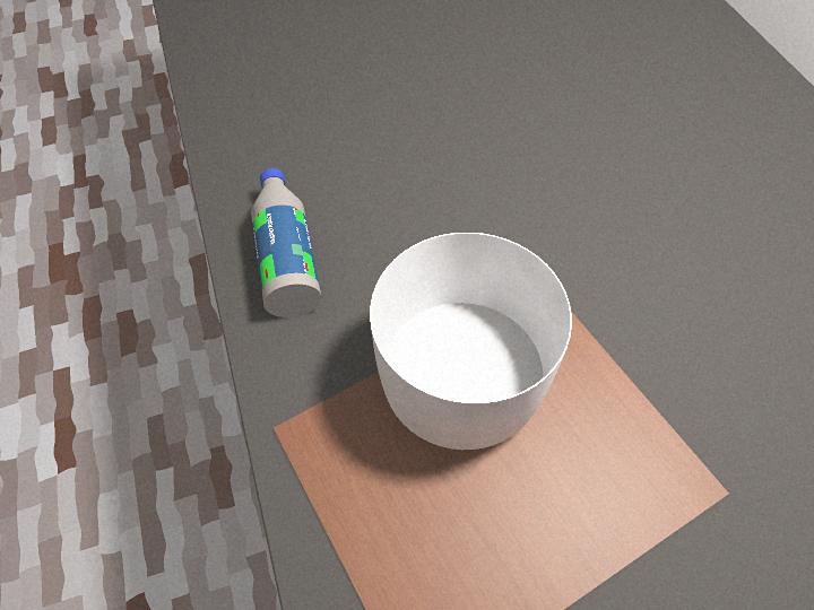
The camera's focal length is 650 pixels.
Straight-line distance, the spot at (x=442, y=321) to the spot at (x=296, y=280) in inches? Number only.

6.6

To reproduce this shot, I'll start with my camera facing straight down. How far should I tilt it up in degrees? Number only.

33

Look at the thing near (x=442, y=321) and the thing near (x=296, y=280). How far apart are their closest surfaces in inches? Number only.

3.4

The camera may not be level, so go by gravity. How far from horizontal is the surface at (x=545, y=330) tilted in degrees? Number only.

87

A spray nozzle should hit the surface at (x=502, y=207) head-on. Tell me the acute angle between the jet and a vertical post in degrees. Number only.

0

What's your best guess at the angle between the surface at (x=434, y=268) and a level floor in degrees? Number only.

89

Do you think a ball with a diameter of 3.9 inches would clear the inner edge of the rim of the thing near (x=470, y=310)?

yep

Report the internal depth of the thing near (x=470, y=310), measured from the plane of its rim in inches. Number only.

4.7

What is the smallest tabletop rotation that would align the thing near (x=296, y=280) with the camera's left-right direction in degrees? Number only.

77

